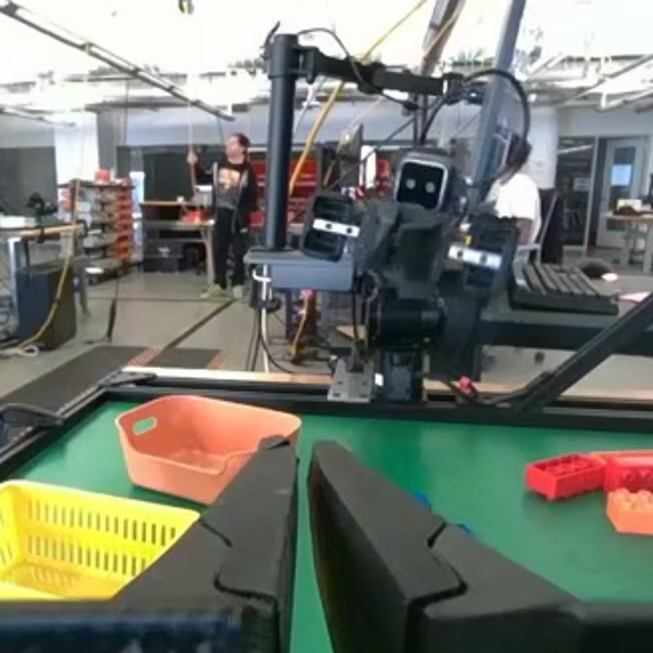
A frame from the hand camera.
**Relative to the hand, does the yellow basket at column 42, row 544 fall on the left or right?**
Left

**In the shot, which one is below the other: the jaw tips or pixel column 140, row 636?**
Pixel column 140, row 636

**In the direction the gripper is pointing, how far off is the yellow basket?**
11.6 in

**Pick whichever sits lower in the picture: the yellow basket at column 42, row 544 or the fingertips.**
The yellow basket at column 42, row 544

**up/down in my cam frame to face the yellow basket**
Down

